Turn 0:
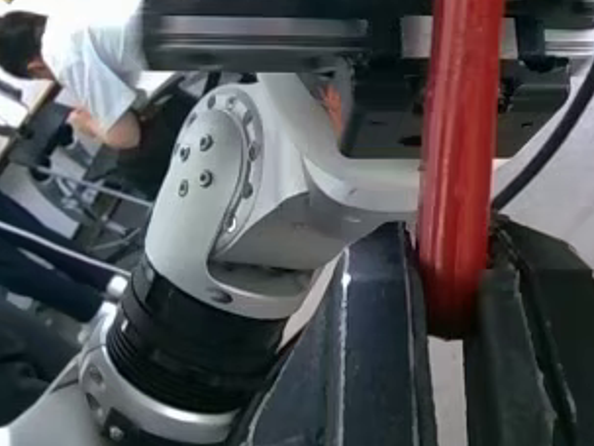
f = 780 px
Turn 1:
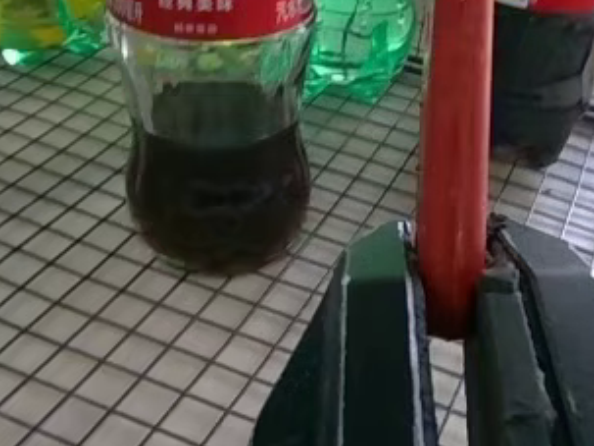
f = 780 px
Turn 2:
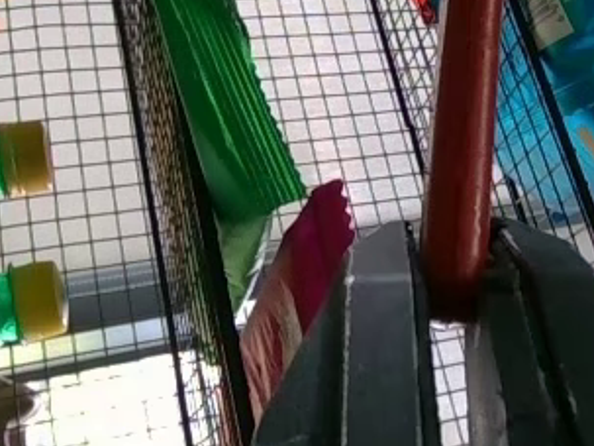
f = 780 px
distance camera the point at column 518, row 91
29.2 centimeters

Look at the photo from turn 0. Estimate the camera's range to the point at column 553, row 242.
8.2 centimeters

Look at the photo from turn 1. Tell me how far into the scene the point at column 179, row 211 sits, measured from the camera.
22.2 centimeters

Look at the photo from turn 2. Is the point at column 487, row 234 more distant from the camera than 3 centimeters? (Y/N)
Y

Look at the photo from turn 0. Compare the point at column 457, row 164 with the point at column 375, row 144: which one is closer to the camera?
The point at column 457, row 164

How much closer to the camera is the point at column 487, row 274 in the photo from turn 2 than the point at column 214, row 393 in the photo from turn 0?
18.6 centimeters

